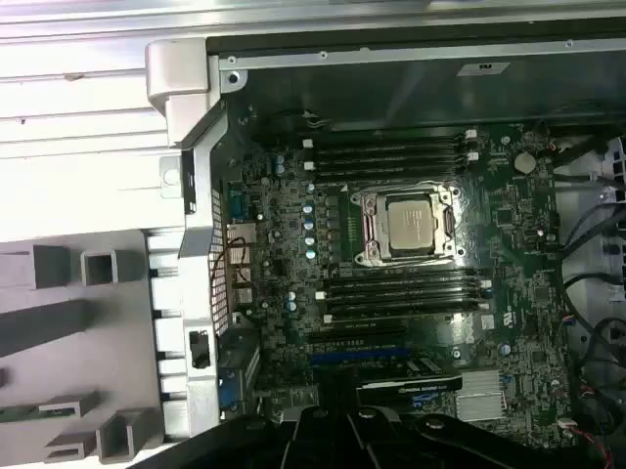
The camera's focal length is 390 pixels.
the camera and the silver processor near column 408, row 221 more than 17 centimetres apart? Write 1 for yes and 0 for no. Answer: 1
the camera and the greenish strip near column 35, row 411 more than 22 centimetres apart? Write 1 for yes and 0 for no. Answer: 1
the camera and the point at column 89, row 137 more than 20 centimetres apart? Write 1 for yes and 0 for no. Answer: 1
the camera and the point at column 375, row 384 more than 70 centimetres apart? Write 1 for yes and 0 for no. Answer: 0
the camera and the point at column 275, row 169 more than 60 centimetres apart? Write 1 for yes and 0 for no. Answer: 0
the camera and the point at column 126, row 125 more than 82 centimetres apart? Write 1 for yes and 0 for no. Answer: 0
